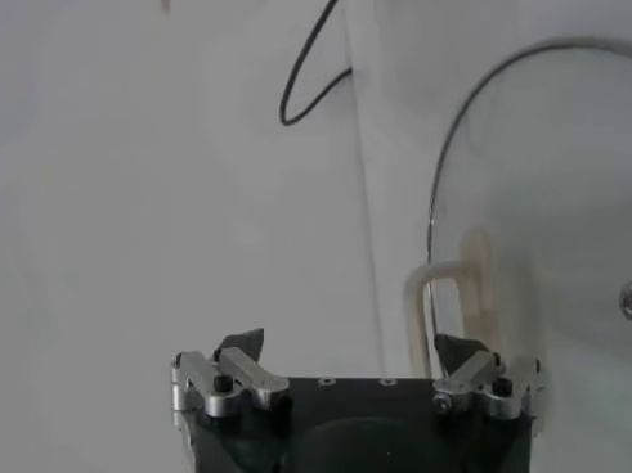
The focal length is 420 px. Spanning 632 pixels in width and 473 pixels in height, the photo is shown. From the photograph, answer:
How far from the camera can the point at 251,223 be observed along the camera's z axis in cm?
58.2

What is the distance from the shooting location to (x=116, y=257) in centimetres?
56.2

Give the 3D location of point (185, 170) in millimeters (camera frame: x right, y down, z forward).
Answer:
(-174, -89, 574)

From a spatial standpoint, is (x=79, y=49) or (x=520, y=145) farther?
(x=79, y=49)

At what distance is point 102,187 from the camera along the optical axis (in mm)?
560

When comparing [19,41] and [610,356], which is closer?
[610,356]

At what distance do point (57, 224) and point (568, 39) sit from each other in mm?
584

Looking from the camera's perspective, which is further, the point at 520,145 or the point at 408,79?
the point at 408,79

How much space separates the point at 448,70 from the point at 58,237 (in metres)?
0.512

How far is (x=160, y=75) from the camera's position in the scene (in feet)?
1.869

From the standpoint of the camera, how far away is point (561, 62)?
0.178 meters

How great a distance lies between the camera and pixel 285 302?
0.584 metres

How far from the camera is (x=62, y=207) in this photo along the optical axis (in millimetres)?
554

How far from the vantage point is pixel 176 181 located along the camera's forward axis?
0.572 m

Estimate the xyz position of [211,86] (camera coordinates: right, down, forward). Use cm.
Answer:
(-14.1, -20.3, 57.8)

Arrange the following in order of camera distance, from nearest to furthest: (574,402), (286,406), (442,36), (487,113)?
(286,406) < (574,402) < (487,113) < (442,36)

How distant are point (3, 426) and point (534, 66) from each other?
0.695 m

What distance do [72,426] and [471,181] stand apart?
58.1 cm

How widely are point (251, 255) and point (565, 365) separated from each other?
0.439m

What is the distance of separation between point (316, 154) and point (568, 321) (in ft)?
1.455

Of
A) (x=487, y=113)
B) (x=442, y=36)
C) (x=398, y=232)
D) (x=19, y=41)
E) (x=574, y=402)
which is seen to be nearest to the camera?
(x=574, y=402)

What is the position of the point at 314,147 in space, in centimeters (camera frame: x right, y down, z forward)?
(-0.1, -12.4, 59.1)

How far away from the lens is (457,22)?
0.888ft
